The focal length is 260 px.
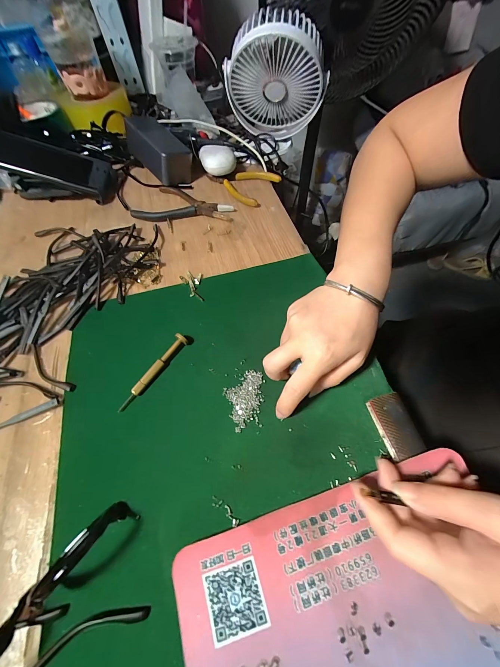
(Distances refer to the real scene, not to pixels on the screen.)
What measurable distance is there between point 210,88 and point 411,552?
787 mm

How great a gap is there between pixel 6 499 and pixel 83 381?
110mm

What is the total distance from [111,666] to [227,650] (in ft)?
0.251

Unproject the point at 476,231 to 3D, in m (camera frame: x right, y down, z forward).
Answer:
(0.958, -0.431, 1.096)

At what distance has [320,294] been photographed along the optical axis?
231 mm

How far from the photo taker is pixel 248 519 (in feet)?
0.673

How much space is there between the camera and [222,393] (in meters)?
0.258

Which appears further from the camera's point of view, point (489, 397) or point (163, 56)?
point (163, 56)

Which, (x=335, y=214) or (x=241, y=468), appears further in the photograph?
(x=335, y=214)

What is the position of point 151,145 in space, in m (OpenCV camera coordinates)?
(-0.152, -0.290, 0.399)

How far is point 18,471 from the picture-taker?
0.767 ft

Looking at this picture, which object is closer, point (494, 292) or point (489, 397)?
point (489, 397)

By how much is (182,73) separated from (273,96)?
15.6 centimetres

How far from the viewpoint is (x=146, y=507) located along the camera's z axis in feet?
0.703

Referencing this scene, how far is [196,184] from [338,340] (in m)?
0.378

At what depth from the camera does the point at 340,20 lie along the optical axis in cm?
60.6

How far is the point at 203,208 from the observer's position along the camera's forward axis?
15.45 inches

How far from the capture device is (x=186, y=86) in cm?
44.2

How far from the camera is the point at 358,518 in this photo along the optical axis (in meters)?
0.201

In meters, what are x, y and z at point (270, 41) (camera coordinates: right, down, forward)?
(0.029, -0.402, 0.356)

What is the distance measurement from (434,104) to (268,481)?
0.363 metres

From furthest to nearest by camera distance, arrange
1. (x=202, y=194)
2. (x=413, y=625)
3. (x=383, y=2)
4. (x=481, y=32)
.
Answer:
(x=481, y=32)
(x=383, y=2)
(x=202, y=194)
(x=413, y=625)

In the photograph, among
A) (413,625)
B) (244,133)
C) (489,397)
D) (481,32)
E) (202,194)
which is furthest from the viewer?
(481,32)
